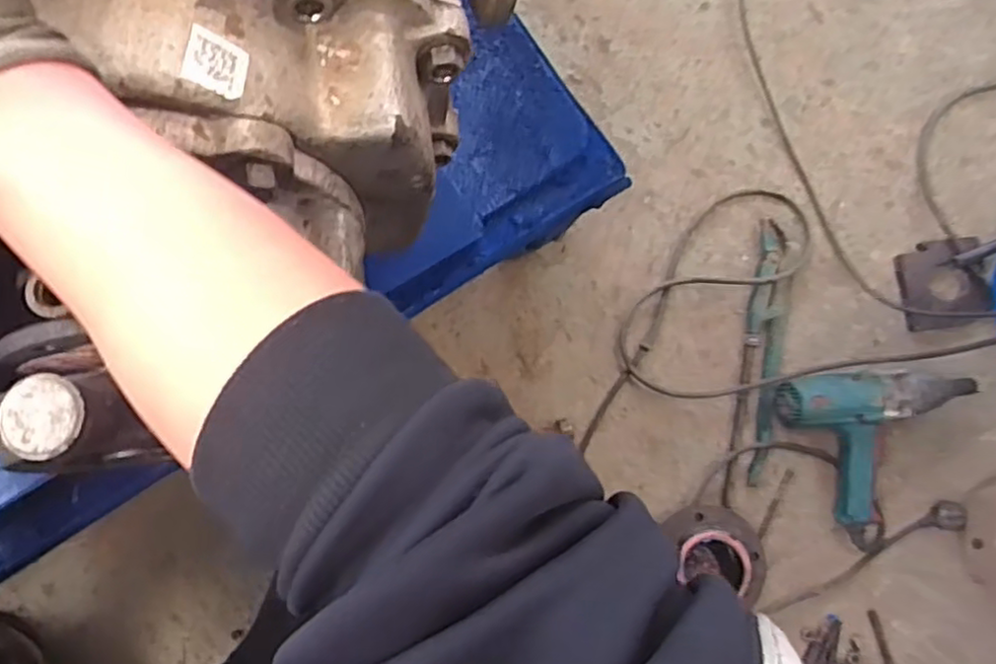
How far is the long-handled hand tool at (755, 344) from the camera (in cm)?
94.8
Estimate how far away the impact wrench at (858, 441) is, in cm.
91.0
